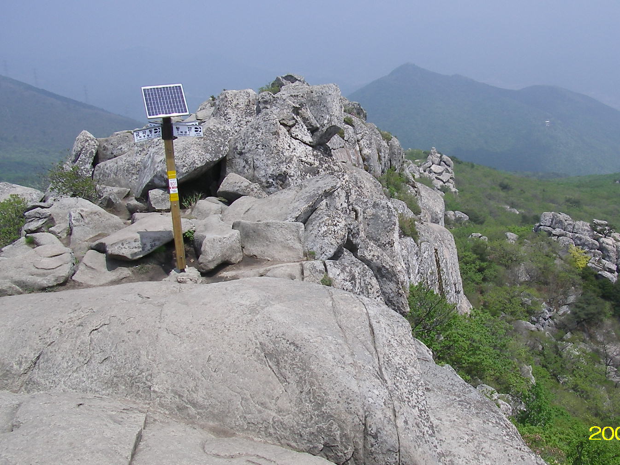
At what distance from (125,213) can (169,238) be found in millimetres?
5528

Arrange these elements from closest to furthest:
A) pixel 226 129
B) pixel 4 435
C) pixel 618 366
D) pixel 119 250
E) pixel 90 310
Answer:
pixel 4 435
pixel 90 310
pixel 119 250
pixel 226 129
pixel 618 366

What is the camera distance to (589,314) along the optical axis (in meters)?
36.2

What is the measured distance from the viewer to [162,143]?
58.2 ft

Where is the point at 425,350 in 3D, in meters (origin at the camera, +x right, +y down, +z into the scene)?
(2.87, 2.92, 10.35)

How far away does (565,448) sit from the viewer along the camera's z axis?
425 inches

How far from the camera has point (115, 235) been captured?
1282cm

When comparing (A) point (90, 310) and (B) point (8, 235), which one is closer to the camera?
(A) point (90, 310)

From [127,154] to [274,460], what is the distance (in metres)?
17.4

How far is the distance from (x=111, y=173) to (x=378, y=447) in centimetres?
1753

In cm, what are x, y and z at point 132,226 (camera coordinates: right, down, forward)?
(-537, -19, 1351)

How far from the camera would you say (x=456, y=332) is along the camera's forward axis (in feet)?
50.3

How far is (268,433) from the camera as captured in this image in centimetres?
654

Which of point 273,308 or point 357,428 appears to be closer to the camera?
point 357,428

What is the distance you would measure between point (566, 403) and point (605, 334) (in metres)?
17.6

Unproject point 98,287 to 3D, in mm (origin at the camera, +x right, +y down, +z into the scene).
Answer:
(-4994, 1300, 10655)

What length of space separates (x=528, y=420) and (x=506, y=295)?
21810 millimetres

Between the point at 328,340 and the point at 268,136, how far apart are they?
39.9 feet

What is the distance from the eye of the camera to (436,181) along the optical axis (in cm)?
7041

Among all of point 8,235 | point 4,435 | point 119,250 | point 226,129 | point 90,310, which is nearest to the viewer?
point 4,435

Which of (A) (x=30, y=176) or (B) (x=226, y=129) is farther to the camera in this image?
(A) (x=30, y=176)

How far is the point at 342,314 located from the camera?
27.1ft

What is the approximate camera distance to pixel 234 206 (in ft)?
49.9
